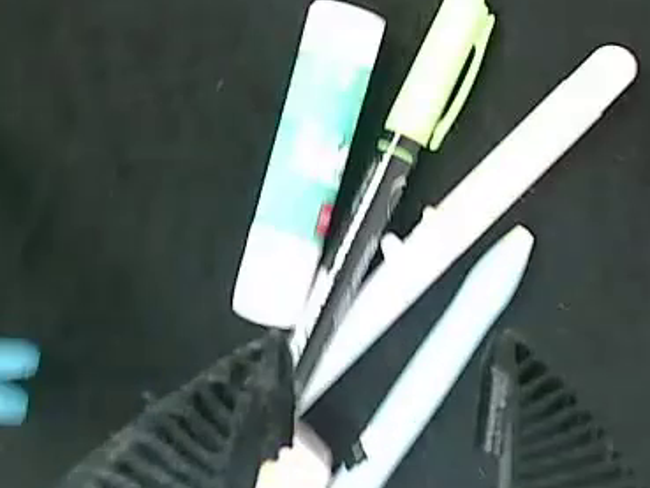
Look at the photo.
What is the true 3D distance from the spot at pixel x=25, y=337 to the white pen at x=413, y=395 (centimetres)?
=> 11.5
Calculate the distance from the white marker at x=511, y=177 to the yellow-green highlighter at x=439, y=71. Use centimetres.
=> 3.3
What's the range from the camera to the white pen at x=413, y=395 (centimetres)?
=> 21.8
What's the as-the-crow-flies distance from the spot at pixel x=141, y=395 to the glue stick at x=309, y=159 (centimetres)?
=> 8.8
